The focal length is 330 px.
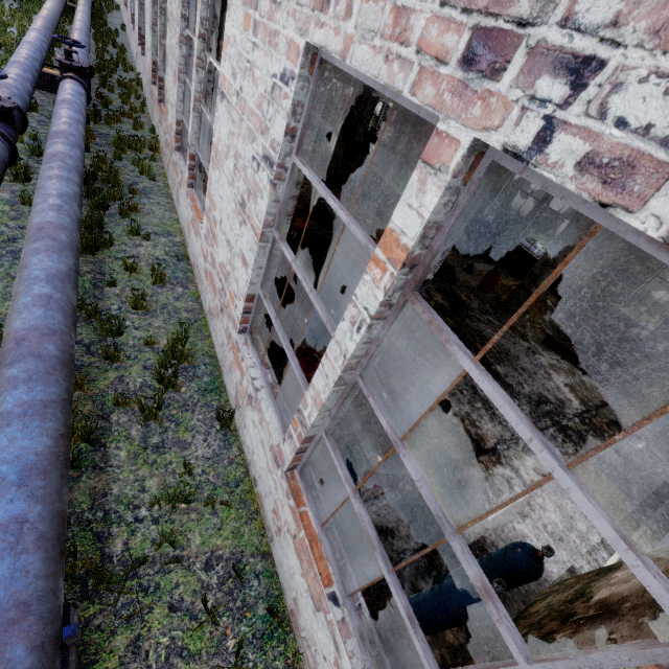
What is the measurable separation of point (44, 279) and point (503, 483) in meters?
7.12

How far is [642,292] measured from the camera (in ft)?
58.8

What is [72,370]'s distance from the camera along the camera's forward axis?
343 cm

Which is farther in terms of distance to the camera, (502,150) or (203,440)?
(203,440)

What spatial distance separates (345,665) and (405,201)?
11.0ft

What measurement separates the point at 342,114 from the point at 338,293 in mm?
20282

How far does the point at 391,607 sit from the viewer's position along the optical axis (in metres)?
3.71

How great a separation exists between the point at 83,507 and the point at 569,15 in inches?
199

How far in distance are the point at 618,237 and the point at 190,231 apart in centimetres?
1251

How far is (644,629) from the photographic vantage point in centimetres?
234

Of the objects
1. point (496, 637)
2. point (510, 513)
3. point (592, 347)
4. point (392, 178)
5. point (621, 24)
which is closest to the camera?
point (621, 24)

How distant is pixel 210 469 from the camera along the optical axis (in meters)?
4.22

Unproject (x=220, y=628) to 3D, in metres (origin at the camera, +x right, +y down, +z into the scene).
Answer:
(-1.10, 2.83, 3.21)

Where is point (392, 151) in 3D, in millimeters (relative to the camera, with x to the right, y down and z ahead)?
(3322, -10506, 19156)

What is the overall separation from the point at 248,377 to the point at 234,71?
3.68 m

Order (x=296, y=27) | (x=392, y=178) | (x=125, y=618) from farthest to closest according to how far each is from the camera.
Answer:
(x=392, y=178)
(x=125, y=618)
(x=296, y=27)

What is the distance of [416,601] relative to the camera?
3340mm

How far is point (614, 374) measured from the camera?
33.5 feet

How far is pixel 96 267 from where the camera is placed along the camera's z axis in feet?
19.7

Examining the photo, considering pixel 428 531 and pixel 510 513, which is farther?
pixel 510 513

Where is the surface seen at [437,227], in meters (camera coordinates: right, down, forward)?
(0.53, -0.55, 1.72)

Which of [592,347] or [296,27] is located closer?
[296,27]

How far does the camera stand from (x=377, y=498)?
4633 millimetres
